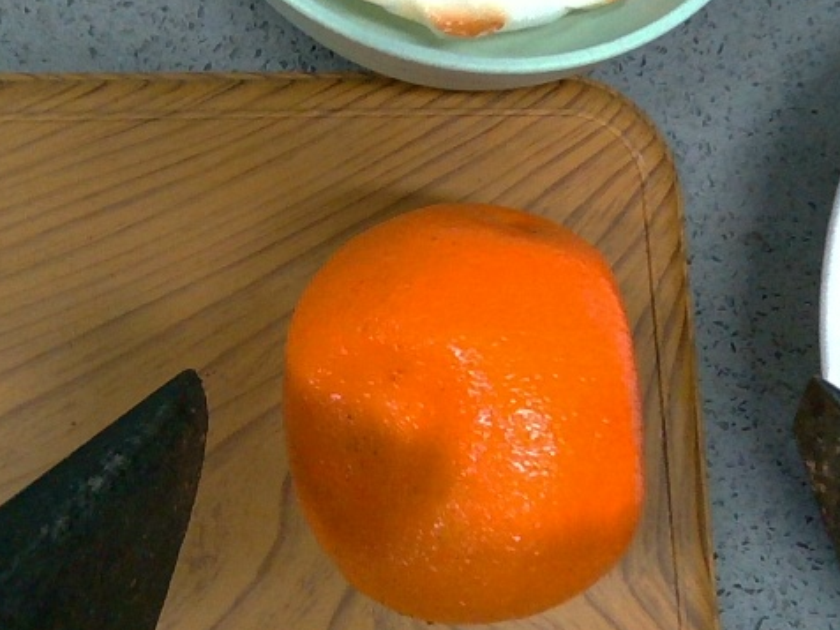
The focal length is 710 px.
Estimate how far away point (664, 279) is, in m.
0.176
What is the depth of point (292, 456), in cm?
11.2
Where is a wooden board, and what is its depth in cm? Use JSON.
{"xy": [83, 239], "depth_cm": 15.7}
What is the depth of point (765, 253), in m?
0.192
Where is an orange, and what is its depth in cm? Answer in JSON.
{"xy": [463, 419], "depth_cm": 9.8}
